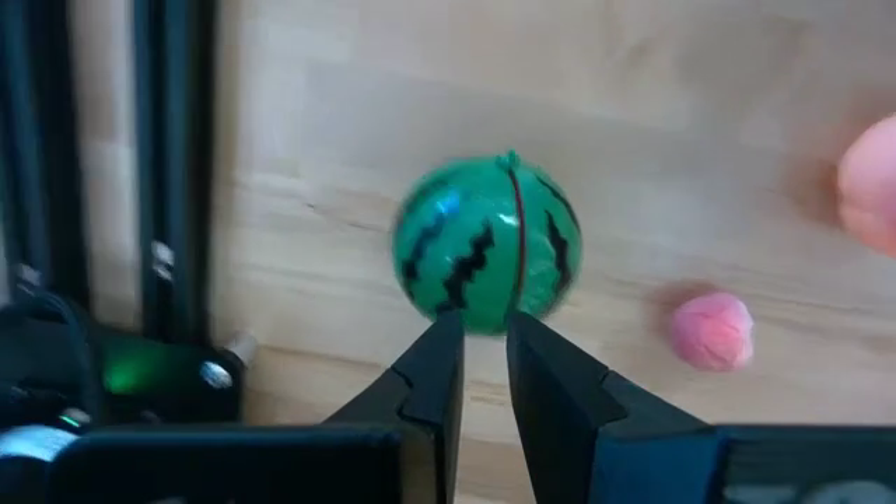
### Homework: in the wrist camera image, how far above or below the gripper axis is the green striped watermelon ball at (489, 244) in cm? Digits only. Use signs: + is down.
-1.3

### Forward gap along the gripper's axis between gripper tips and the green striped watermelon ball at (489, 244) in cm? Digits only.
2.9

